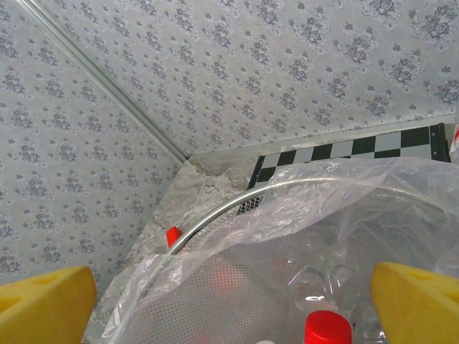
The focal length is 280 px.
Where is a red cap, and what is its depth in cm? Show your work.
Location: (327, 327)
Edges: (305, 327), (350, 327)
Size in pixels = 350 - 305 = 45 px
Physical size: about 2.8 cm
Depth = focal length * physical size / size in pixels = 280 * 2.8 / 45 = 17.4 cm
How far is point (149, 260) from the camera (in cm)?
22.9
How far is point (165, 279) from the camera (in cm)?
22.3
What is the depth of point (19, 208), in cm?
67.1
